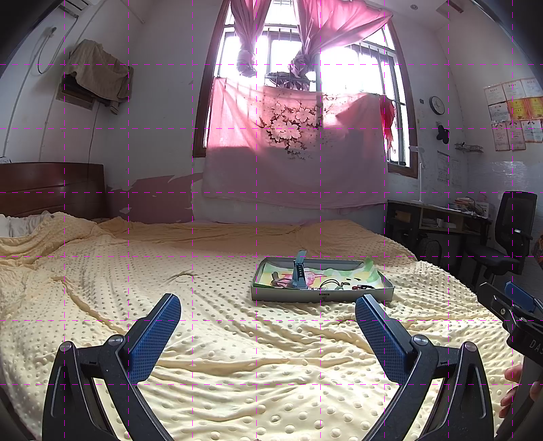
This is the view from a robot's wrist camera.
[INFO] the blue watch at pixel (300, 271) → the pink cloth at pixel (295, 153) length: 1.08 m.
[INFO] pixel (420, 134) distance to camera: 1.29 m.
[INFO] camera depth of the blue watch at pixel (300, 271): 0.51 m.
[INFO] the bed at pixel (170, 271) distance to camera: 0.58 m.
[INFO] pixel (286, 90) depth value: 1.28 m.
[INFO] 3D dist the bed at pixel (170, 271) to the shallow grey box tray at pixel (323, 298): 0.44 m.
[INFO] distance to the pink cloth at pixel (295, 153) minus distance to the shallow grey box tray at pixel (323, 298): 0.91 m.
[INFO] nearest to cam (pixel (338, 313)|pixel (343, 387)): Pixel (343, 387).
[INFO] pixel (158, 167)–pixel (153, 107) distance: 0.54 m.
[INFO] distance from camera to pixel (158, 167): 1.38 m.
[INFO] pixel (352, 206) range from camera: 1.40 m.
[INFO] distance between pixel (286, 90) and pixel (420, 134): 1.20 m.
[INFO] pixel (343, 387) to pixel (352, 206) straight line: 1.37 m.
